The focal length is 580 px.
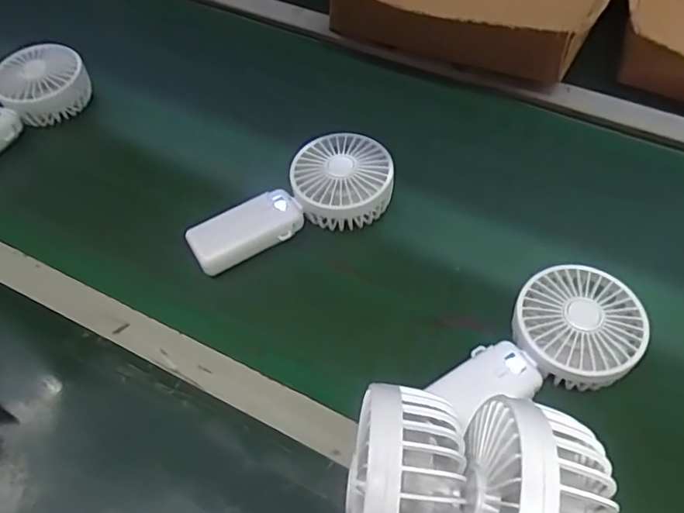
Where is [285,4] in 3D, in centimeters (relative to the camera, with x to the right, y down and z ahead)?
(-7.2, -32.1, 73.4)

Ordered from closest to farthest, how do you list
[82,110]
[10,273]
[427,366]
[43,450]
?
1. [43,450]
2. [427,366]
3. [82,110]
4. [10,273]

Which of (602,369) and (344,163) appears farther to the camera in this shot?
(344,163)

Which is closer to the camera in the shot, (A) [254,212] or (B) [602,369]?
(B) [602,369]

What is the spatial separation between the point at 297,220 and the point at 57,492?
0.858 feet

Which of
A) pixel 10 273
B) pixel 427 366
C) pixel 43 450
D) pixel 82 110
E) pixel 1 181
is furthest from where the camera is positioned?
pixel 10 273

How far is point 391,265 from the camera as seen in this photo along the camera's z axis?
1.593ft

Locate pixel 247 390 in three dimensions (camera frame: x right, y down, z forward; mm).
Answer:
(-72, 101, 438)

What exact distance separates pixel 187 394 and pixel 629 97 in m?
0.529

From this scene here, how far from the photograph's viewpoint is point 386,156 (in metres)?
0.504

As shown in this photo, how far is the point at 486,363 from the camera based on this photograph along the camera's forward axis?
0.402 m

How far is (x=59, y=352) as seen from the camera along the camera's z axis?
17.35 inches

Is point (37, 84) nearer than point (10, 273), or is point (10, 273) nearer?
point (37, 84)

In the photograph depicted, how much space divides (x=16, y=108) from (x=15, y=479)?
0.372 m

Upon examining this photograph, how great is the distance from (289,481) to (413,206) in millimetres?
258

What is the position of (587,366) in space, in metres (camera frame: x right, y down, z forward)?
(0.165, 0.074, 0.388)

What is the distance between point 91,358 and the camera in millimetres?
418

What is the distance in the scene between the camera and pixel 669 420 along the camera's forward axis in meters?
0.416

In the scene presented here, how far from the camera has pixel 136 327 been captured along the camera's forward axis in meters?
0.439

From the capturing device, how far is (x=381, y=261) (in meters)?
0.487

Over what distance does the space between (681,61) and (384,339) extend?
41.1 centimetres

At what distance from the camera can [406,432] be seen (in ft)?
0.759

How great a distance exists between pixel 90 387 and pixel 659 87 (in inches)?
23.51
